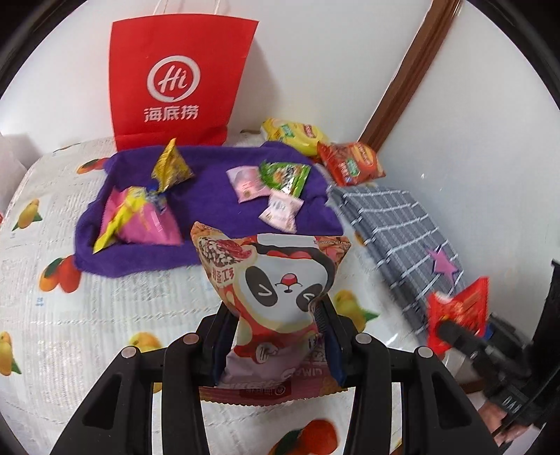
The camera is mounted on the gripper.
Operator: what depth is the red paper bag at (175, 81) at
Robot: 23.8 cm
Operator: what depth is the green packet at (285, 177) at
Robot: 33.0 cm
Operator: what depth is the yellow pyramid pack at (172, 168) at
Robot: 24.9 cm
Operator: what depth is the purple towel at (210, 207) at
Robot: 29.5 cm
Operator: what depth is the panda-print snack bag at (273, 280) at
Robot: 7.6 cm
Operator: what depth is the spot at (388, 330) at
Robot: 25.6 cm
